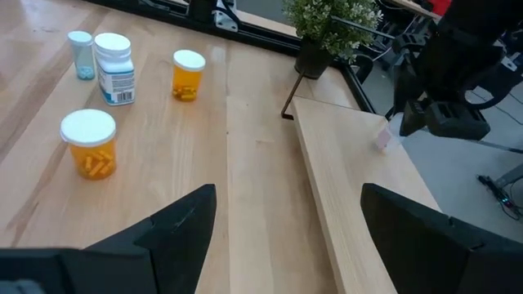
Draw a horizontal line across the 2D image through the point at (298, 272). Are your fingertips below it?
no
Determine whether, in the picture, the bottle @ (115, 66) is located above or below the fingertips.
above
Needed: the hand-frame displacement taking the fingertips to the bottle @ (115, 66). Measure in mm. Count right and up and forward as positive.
(-194, +36, +244)
